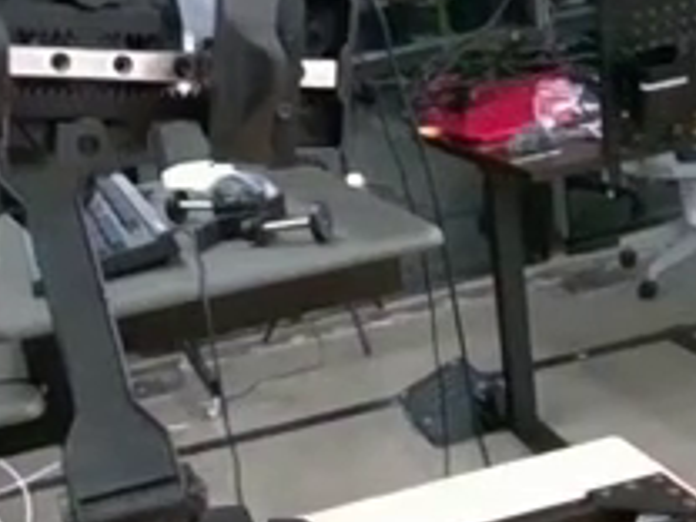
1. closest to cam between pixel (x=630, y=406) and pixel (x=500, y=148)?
pixel (x=500, y=148)
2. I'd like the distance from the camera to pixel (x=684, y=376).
3.15 m
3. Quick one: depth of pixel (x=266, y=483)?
2.78 m
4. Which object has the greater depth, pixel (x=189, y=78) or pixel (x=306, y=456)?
pixel (x=306, y=456)
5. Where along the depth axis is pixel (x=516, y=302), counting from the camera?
2.87 m
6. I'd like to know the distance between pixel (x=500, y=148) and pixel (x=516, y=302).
0.46 m
